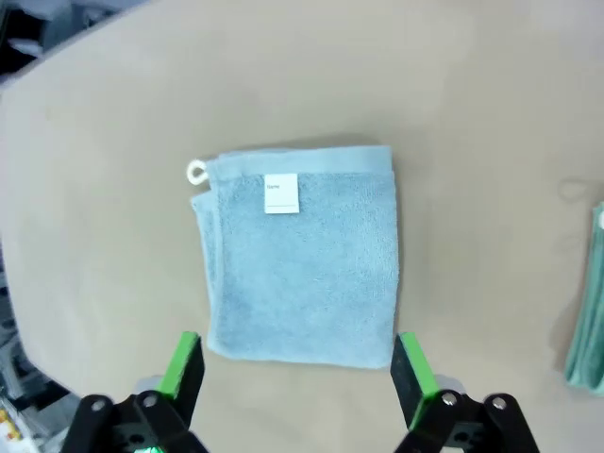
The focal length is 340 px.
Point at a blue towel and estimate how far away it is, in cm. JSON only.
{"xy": [303, 283], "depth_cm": 30.0}
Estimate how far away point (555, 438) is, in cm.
23.7
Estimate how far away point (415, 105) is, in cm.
24.4
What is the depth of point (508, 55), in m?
0.21
